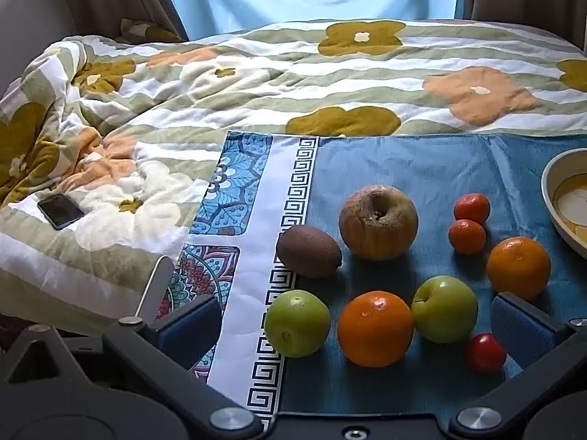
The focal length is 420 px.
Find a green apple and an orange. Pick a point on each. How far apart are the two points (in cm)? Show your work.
Green apple: pixel (446, 306), depth: about 31.9 cm
Orange: pixel (377, 322), depth: about 30.3 cm
Offset across the image: about 5.5 cm
Depth offset = 31.9 - 30.3 = 1.6 cm
Total distance = sqrt(offset across the image^2 + depth offset^2) = sqrt(5.5^2 + 1.6^2) = 5.7 cm
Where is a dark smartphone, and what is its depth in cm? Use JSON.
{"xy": [58, 207], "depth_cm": 77.1}
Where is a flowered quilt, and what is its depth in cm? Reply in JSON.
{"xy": [124, 128], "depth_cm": 100.8}
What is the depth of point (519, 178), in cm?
49.1
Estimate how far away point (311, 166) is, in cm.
52.6
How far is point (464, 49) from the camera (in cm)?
119.3
